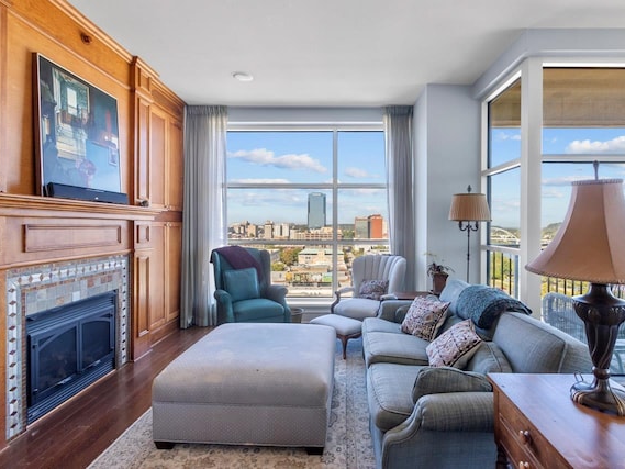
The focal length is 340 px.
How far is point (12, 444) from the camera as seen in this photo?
2096 millimetres

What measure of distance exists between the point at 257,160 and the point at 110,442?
11.6 feet

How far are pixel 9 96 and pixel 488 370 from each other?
10.4 ft

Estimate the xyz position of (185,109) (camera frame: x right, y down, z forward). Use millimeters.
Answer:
(-1654, -1634, 4513)

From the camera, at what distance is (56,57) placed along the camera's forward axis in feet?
8.18

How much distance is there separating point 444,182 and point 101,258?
3444 millimetres

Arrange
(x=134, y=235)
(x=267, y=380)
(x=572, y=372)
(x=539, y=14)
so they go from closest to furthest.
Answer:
1. (x=572, y=372)
2. (x=267, y=380)
3. (x=539, y=14)
4. (x=134, y=235)

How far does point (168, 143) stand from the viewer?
4108 mm

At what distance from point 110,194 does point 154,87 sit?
1.50 m

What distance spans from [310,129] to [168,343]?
3222 millimetres

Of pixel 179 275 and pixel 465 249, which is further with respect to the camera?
pixel 179 275

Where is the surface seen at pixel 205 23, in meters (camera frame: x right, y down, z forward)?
(-0.82, -1.63, 2.67)

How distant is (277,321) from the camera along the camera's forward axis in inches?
146

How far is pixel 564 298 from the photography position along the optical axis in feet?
9.10

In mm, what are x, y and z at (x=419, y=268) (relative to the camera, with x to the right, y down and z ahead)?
(1332, 424, 4174)

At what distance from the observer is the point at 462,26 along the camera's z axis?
262 centimetres

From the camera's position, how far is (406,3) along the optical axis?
7.77ft

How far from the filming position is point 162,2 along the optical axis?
2.44m

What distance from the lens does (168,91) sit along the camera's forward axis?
4.03 meters

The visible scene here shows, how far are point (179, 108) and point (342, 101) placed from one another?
6.79ft

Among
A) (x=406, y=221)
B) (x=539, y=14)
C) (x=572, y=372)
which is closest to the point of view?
(x=572, y=372)

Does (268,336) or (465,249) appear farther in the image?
(465,249)
